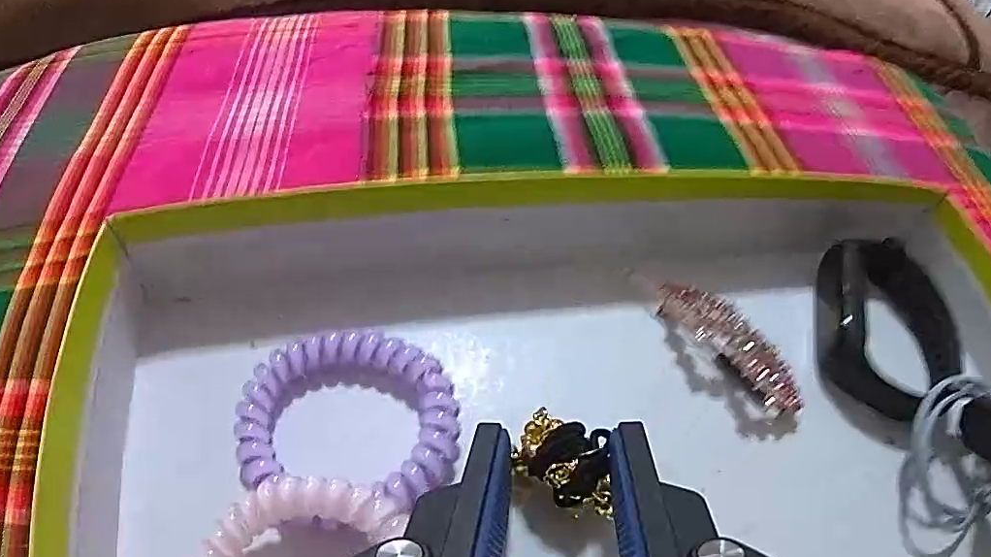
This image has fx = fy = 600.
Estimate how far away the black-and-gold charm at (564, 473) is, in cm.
12.9
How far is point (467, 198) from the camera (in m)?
0.150
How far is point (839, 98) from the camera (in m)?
0.284
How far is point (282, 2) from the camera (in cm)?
44.7
